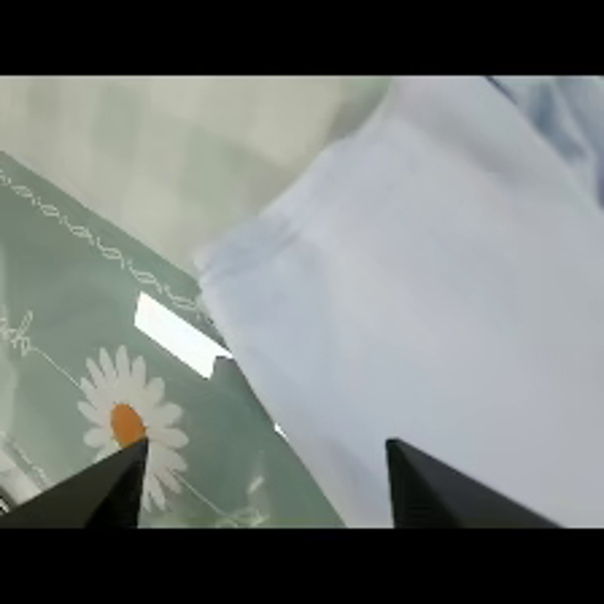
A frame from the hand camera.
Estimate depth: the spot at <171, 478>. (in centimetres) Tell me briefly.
Around 43.6 cm.
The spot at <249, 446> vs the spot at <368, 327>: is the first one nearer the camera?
no
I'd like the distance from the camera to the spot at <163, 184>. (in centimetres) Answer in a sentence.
The depth is 36.5 cm.
